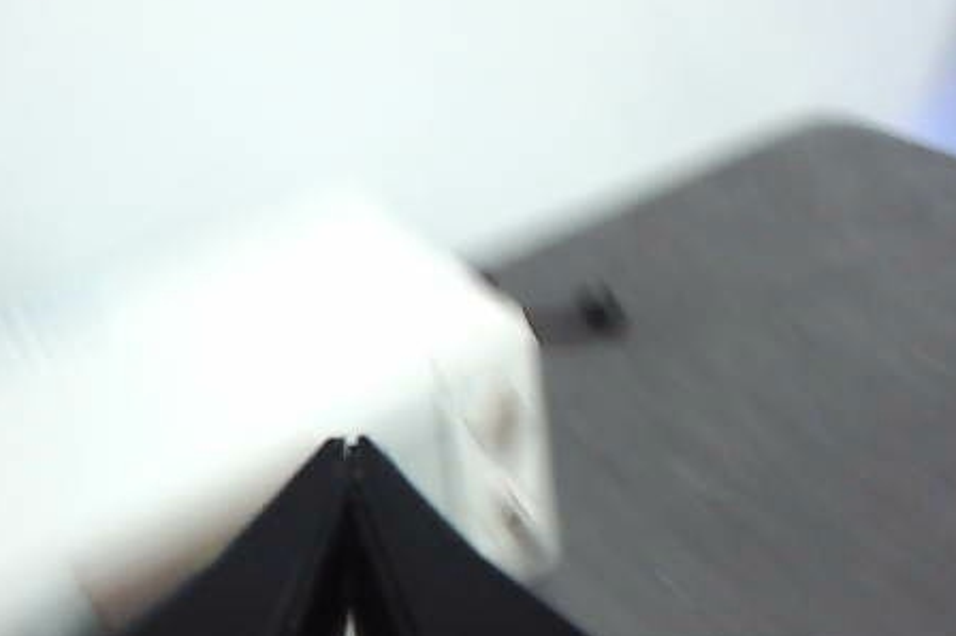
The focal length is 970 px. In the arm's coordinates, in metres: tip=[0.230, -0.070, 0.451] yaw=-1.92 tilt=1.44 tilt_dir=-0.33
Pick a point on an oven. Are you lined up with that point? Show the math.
Oven: pixel (227, 425)
Spot straight below the gripper: below the picture
Gap right in the picture ~ -0.098 m
Gap up in the picture ~ 0.321 m
Picture right, in the arm's axes = (cos(yaw), sin(yaw)) = (cos(-1.92), sin(-1.92)) = (-0.342, -0.940)
Picture up, in the arm's axes = (-sin(yaw), cos(yaw)) = (0.940, -0.342)
Move = gap right * picture right + gap up * picture up = -0.098 * (-0.342, -0.940) + 0.321 * (0.940, -0.342) = (0.335, -0.018) m
New position = tip + move = (0.230, -0.070) + (0.335, -0.018) = (0.565, -0.088) m
Distance to move = sqrt(0.335**2 + (-0.018)**2) = 0.335 m
Lined up (within 0.02 m)? 0.335 >= 0.02, so no
